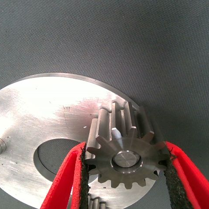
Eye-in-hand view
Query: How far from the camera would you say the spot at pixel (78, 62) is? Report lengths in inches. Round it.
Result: I'd estimate 4 in.
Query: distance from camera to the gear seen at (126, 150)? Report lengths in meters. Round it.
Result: Somewhere near 0.08 m.
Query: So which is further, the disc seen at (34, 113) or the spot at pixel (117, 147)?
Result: My answer is the disc seen at (34, 113).
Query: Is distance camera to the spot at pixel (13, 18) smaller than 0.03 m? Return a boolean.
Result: false
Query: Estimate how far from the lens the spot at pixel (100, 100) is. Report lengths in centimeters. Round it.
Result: It's roughly 9 cm from the lens.
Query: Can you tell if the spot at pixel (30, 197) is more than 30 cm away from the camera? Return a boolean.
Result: false
